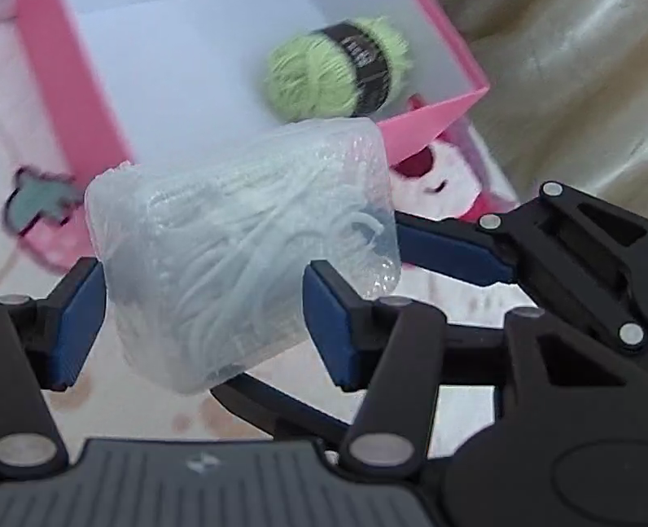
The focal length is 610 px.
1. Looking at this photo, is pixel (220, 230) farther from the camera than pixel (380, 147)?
Nope.
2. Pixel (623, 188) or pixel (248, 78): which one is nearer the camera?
Pixel (248, 78).
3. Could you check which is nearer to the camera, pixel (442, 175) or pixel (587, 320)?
Pixel (587, 320).
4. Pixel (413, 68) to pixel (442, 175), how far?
10.1 cm.
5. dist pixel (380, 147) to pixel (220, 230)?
6.3 cm.
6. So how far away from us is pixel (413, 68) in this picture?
48.2 cm.
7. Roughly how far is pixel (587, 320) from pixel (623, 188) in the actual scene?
64.0 cm.
